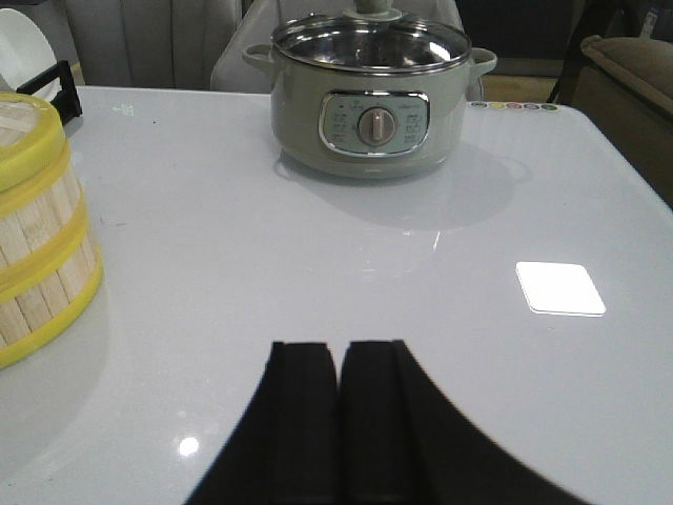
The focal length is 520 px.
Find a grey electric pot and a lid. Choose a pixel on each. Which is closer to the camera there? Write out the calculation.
Grey electric pot: pixel (370, 84), depth ~ 53.9 cm
Lid: pixel (332, 49), depth ~ 59.5 cm
Compare the depths: 53.9 < 59.5
Closer: grey electric pot
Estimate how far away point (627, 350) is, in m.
0.422
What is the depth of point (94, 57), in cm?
144.9
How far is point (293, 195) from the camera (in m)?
0.604
